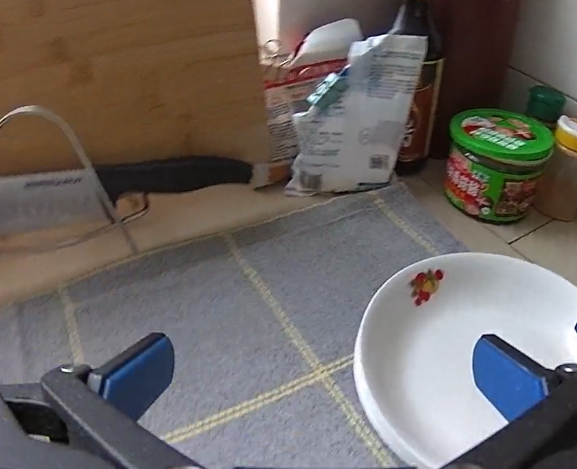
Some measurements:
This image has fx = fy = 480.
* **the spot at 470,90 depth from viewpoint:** 0.47 metres.
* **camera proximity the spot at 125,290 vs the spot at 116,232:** The spot at 125,290.
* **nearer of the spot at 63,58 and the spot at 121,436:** The spot at 121,436.
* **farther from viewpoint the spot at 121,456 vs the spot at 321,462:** The spot at 321,462.
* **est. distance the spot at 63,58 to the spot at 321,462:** 0.33 metres.
